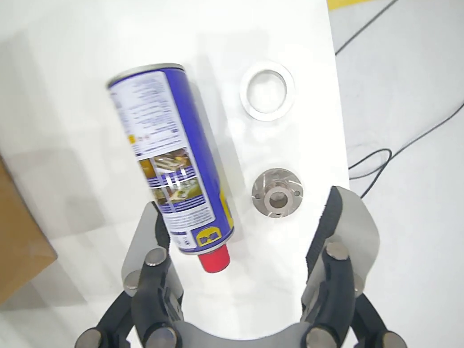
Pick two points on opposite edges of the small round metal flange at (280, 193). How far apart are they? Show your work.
True span ~ 5.6 cm
Edges: (251, 193), (303, 193)
Apparent span = 303 - 251 = 52 px
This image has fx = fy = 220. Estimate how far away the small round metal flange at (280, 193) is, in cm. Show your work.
Distance = focal length * true span / apparent span = 220 * 5.6 / 52 = 23.7 cm
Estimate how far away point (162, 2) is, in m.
0.186
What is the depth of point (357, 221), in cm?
9.5
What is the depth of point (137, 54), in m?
0.205
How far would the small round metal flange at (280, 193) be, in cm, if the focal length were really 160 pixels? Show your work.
Distance = focal length * true span / apparent span = 160 * 5.6 / 52 = 17.2 cm
